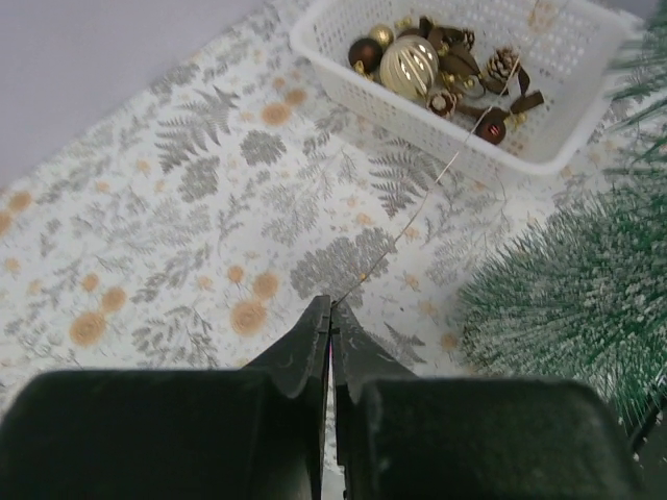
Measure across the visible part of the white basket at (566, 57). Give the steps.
True span: about 32.9 cm
Opposite edges: (325, 91), (608, 91)
Span in pixels = 608 - 325 = 283 px
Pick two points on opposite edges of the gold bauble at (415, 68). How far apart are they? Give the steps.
True span: about 7.2 cm
Opposite edges: (385, 53), (436, 79)
Span in pixels = sqrt((436 - 385)^2 + (79 - 53)^2) = 57 px
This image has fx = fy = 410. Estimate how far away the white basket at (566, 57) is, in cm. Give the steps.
Depth = focal length * true span / span in pixels = 410 * 32.9 / 283 = 47.7 cm
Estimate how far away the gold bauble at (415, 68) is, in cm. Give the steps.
Depth = focal length * true span / span in pixels = 410 * 7.2 / 57 = 51.8 cm
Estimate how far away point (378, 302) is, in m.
0.456
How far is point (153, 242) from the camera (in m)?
0.493
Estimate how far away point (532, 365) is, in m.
0.281
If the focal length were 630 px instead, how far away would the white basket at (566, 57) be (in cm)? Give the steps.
Depth = focal length * true span / span in pixels = 630 * 32.9 / 283 = 73.2 cm
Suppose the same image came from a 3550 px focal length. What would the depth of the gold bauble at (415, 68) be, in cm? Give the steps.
Depth = focal length * true span / span in pixels = 3550 * 7.2 / 57 = 448.4 cm
